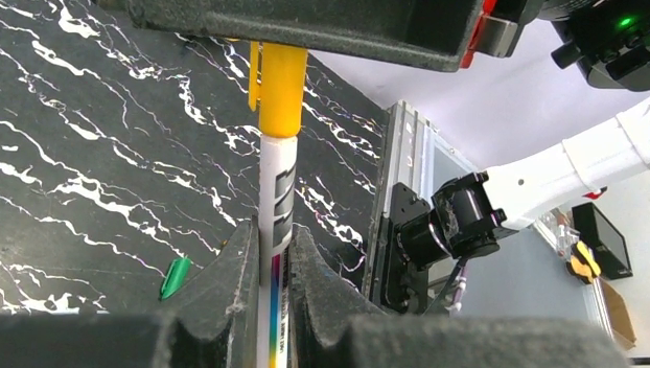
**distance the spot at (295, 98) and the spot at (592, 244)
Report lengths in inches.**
105.5 inches.

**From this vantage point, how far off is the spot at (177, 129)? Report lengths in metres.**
0.461 metres.

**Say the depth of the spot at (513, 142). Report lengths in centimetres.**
82.0 centimetres.

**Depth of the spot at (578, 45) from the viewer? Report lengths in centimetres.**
22.1 centimetres.

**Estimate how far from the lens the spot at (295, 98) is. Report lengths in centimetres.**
11.5 centimetres.

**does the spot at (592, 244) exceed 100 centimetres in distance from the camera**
Yes.

